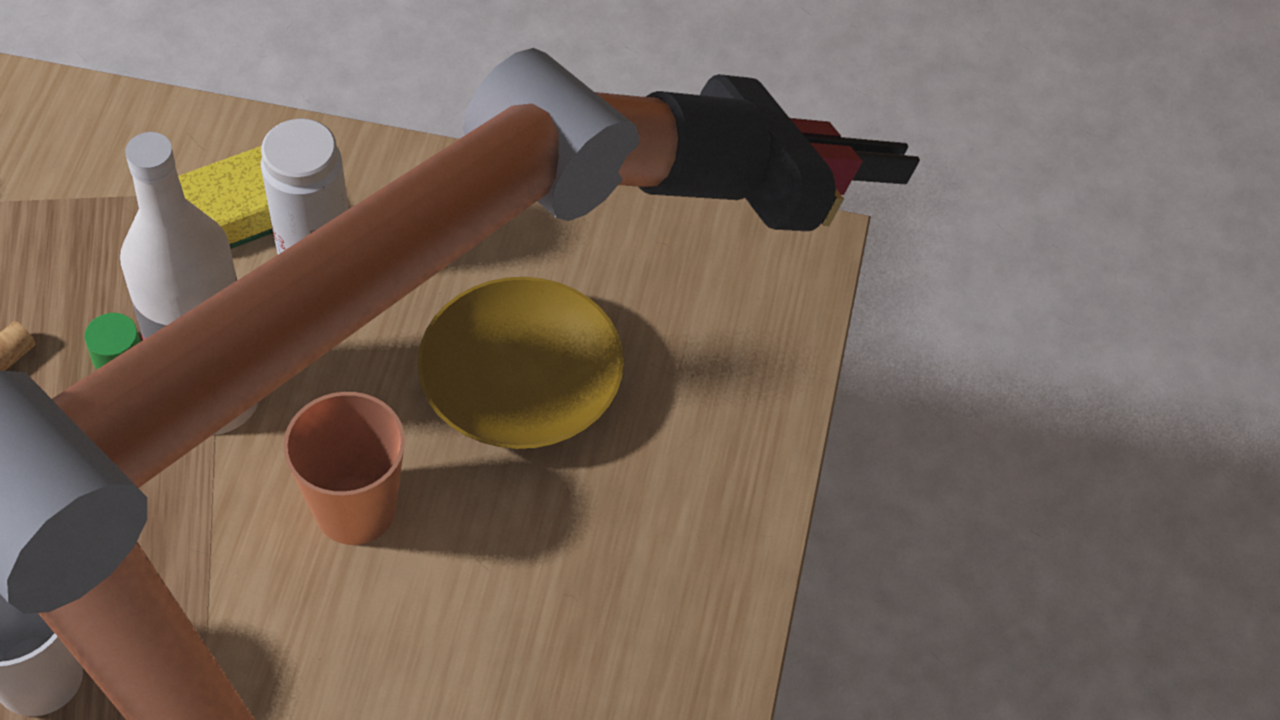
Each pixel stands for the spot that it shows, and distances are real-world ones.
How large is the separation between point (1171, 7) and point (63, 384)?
1.968 metres

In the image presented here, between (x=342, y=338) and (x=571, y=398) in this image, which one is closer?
(x=342, y=338)

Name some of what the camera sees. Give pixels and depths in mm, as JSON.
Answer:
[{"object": "cylinder", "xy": [110, 337], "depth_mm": 1649}, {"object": "jar", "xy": [302, 179], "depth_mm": 1610}]

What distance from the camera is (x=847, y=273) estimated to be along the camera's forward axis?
1741 mm

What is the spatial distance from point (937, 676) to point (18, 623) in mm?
1283

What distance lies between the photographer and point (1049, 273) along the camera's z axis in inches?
111.69

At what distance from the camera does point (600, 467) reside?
5.358 ft

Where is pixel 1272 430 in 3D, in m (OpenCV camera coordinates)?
(0.804, 0.090, 2.712)

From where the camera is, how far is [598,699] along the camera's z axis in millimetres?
1528

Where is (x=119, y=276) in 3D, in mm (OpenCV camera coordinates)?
(-419, -67, 1717)

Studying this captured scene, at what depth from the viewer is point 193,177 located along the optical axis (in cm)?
172.8

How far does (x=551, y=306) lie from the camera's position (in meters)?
1.693

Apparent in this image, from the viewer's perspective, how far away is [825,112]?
117.25 inches

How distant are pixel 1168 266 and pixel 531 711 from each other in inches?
62.48

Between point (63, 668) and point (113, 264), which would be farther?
point (113, 264)

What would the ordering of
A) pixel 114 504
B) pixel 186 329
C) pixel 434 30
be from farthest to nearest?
pixel 434 30, pixel 186 329, pixel 114 504

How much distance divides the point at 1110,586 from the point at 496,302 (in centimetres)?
116.7

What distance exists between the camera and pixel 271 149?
161.8 cm
